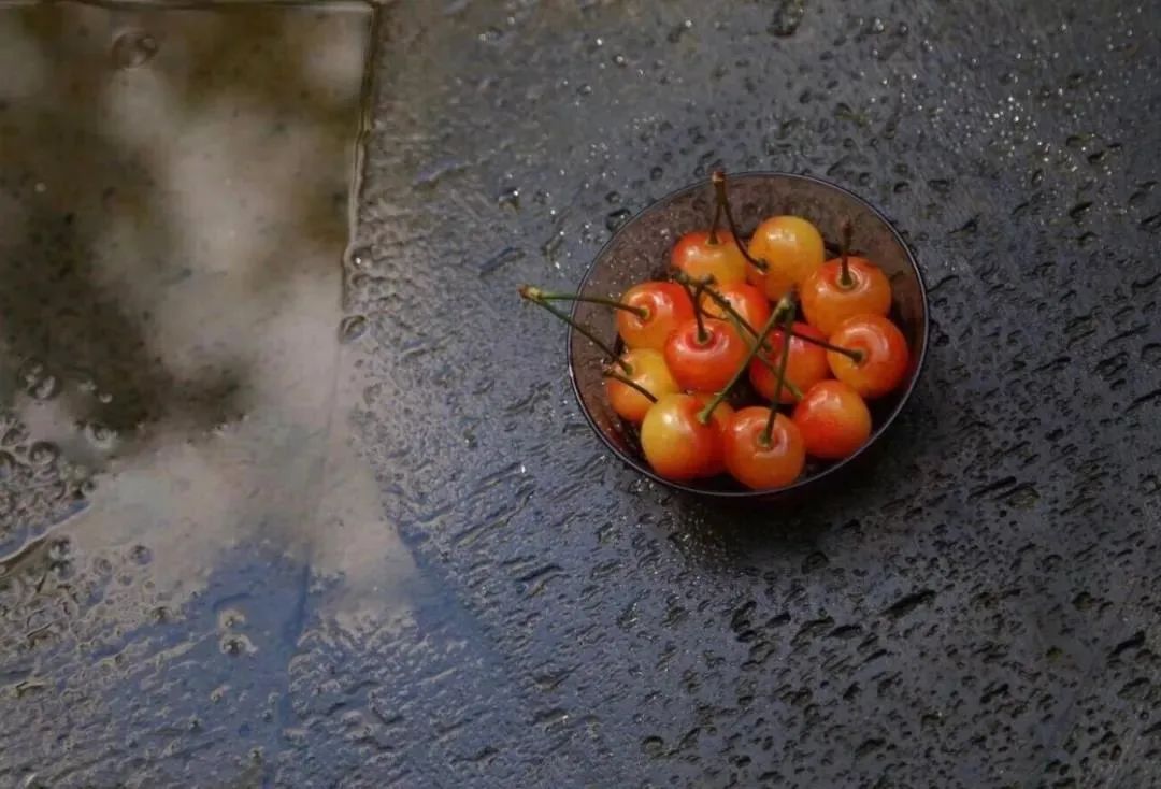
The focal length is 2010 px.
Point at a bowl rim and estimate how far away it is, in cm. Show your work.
Position in the image: (799, 483)
Endpoints: (583, 410), (920, 274)
Size in pixels = √((920 − 583)² + (410 − 274)²) = 363 px
Actual size ≈ 10.3 cm
Distance from the camera = focal length × actual size ÷ size in pixels = 2010 × 10.3 ÷ 363 = 57.0 cm
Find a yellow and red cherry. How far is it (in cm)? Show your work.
Position in the image: (844, 289)
Endpoints: (804, 313), (880, 268)
Size in pixels = √((880 − 804)² + (313 − 268)²) = 88 px
Actual size ≈ 2.5 cm
Distance from the camera = focal length × actual size ÷ size in pixels = 2010 × 2.5 ÷ 88 = 57.1 cm
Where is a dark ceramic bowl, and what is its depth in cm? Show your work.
Position in the image: (750, 207)
Endpoints: (569, 357), (907, 249)
Size in pixels = √((907 − 569)² + (357 − 249)²) = 355 px
Actual size ≈ 10.3 cm
Distance from the camera = focal length × actual size ÷ size in pixels = 2010 × 10.3 ÷ 355 = 58.3 cm
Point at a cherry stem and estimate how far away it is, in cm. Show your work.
Position in the image: (799, 335)
Endpoints: (678, 275), (857, 363)
Size in pixels = √((857 − 678)² + (363 − 275)²) = 199 px
Actual size ≈ 5.3 cm
Distance from the camera = focal length × actual size ÷ size in pixels = 2010 × 5.3 ÷ 199 = 53.5 cm
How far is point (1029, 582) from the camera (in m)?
0.572
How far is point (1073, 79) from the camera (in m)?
0.619
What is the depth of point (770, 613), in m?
0.582
